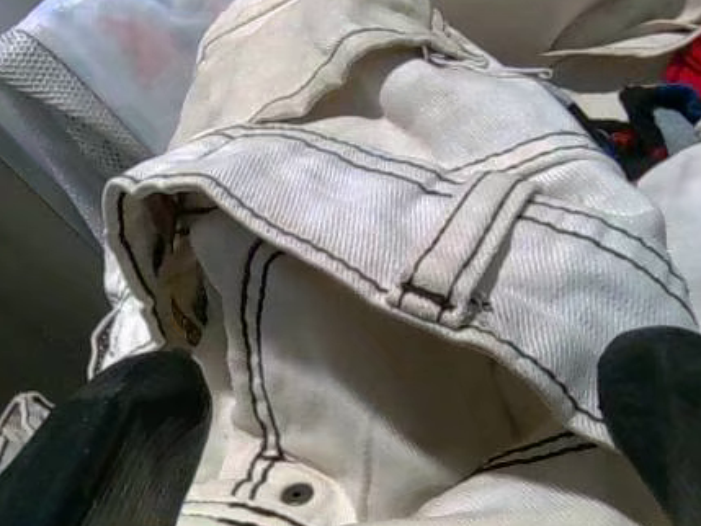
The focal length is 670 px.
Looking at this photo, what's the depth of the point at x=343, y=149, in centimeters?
Approximately 15.3cm.
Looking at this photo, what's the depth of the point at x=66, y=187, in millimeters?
Approximately 409mm.
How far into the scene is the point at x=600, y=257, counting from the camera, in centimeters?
Approximately 11.6cm.
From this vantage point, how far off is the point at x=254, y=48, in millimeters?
Approximately 230mm.
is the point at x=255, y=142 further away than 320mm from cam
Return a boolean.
False
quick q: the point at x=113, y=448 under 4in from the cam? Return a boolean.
True
